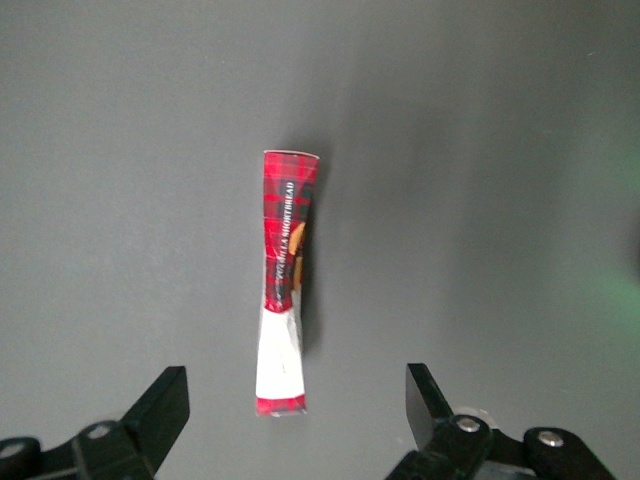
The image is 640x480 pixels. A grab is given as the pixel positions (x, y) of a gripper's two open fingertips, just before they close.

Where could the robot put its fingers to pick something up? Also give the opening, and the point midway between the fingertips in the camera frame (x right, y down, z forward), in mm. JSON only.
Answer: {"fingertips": [[249, 285], [302, 286]], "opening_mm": 43, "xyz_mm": [-38, 33, 316]}

